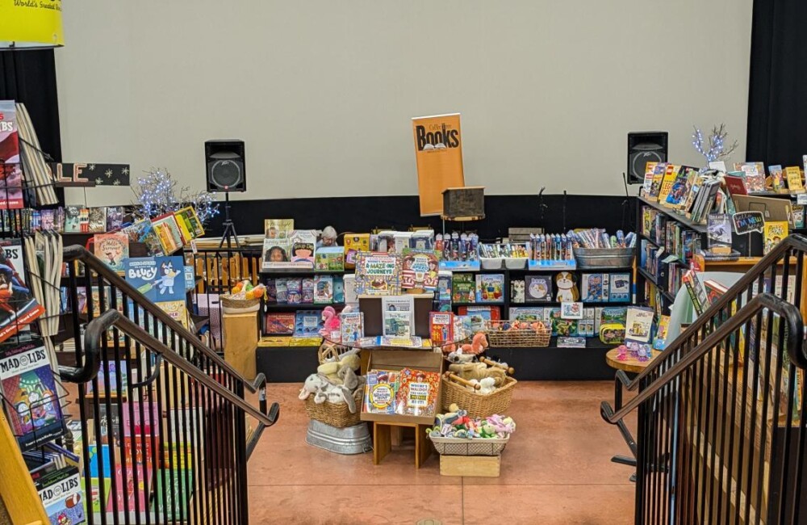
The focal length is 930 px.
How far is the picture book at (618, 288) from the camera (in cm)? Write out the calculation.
Endpoints: (620, 273), (620, 302)
True size ≈ 27.0 cm
Size in the image = 302 - 273 = 29 px
Depth = focal length * true size / size in the image = 930 * 27.0 / 29 = 865.9 cm
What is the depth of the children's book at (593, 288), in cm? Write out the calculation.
Endpoints: (595, 273), (595, 302)
True size ≈ 27.0 cm
Size in the image = 302 - 273 = 29 px
Depth = focal length * true size / size in the image = 930 * 27.0 / 29 = 865.9 cm
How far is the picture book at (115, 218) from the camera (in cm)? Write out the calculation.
Endpoints: (115, 206), (115, 231)
True size ≈ 25.3 cm
Size in the image = 231 - 206 = 25 px
Depth = focal length * true size / size in the image = 930 * 25.3 / 25 = 941.2 cm
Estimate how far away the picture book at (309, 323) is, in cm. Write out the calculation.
Endpoints: (294, 324), (322, 324)
True size ≈ 24.6 cm
Size in the image = 322 - 294 = 28 px
Depth = focal length * true size / size in the image = 930 * 24.6 / 28 = 817.1 cm
